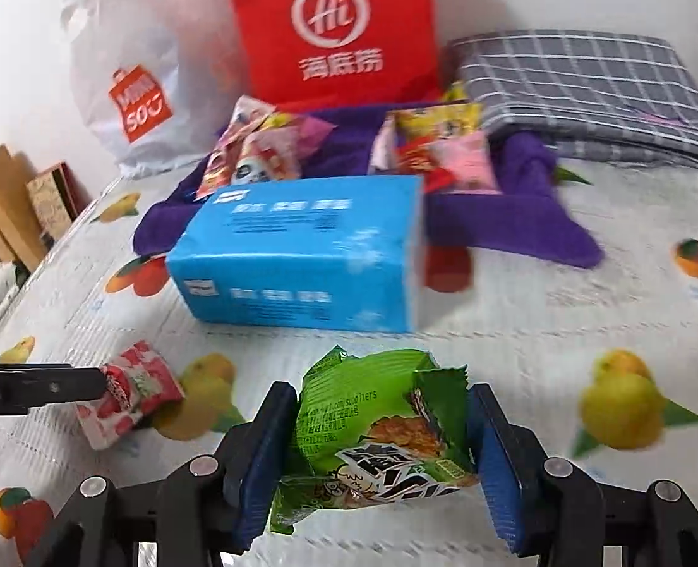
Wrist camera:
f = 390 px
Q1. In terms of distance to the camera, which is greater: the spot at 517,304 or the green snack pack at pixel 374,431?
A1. The spot at 517,304

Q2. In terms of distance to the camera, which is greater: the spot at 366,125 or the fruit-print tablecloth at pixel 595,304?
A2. The spot at 366,125

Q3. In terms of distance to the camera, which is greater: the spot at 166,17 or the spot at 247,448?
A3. The spot at 166,17

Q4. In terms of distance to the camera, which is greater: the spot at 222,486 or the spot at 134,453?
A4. The spot at 134,453

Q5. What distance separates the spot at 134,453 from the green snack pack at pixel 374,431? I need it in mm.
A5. 178 millimetres

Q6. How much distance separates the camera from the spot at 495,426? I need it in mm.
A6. 86 millimetres

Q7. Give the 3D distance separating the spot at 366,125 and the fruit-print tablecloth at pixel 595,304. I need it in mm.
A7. 322 millimetres

